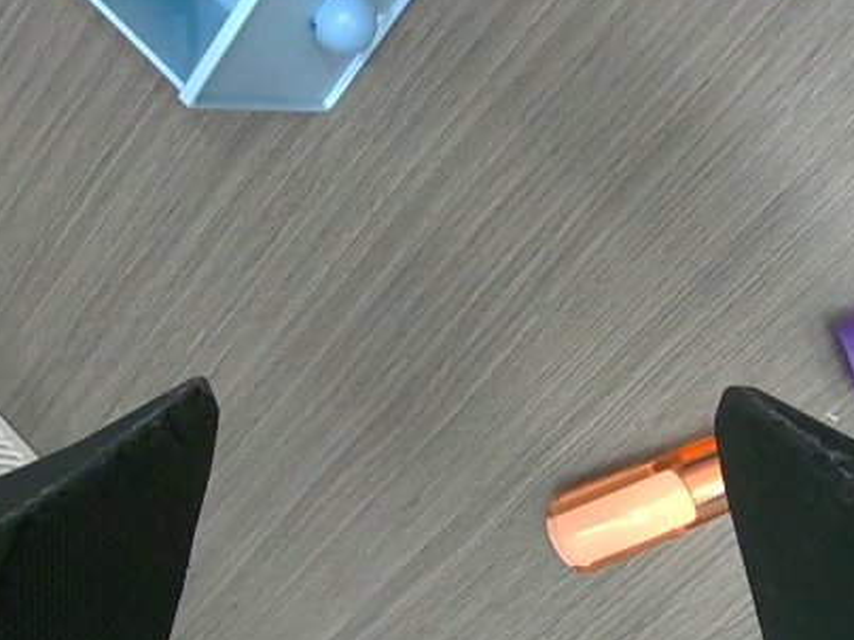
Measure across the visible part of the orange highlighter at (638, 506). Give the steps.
Real size ~ 2.6 cm
Edge pixels: (625, 470), (653, 545)
Size in pixels = sqrt((653 - 625)**2 + (545 - 470)**2) = 80 px
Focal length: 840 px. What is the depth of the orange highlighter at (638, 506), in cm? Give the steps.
Depth = focal length * real size / size in pixels = 840 * 2.6 / 80 = 27.3 cm
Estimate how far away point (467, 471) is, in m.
0.30
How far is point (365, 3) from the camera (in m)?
0.24
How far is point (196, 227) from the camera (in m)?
0.31
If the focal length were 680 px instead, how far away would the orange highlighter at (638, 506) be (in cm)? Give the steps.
Depth = focal length * real size / size in pixels = 680 * 2.6 / 80 = 22.1 cm
